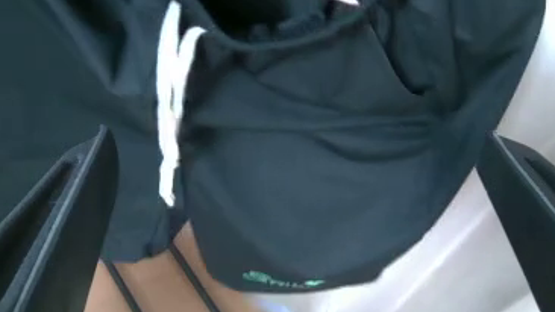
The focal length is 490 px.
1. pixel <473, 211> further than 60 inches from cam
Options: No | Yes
No
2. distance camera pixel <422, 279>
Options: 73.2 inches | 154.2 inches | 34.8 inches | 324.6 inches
34.8 inches
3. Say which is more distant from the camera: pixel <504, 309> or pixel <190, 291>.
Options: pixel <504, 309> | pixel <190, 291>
pixel <190, 291>
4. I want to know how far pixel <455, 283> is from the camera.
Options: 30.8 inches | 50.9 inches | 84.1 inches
30.8 inches
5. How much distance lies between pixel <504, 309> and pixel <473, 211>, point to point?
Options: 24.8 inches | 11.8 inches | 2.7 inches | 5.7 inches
5.7 inches
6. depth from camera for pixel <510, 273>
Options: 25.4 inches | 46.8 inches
25.4 inches
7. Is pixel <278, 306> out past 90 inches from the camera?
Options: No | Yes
No
